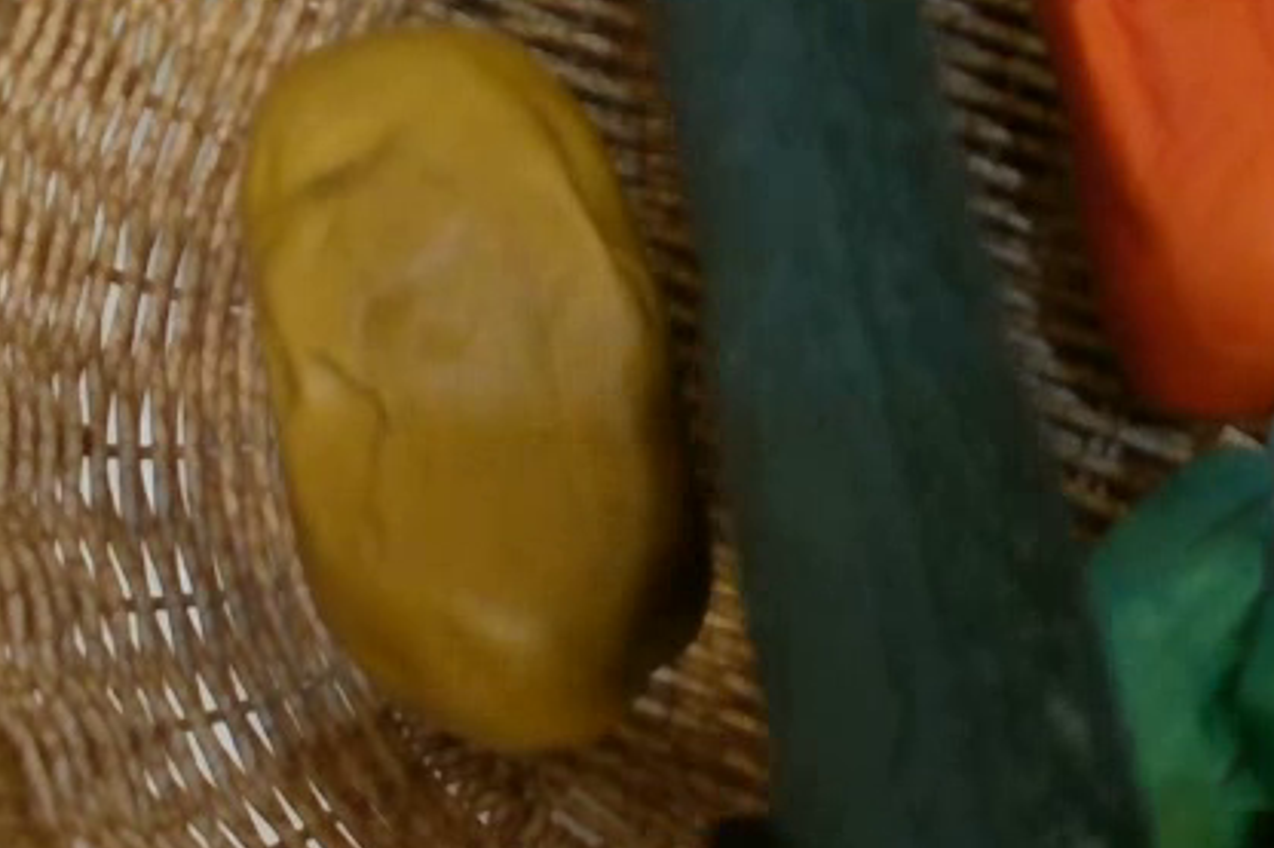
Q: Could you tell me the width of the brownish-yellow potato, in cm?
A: 4.9 cm.
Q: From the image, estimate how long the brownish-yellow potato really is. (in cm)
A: 9.3 cm.
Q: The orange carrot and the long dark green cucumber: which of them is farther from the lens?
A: The orange carrot.
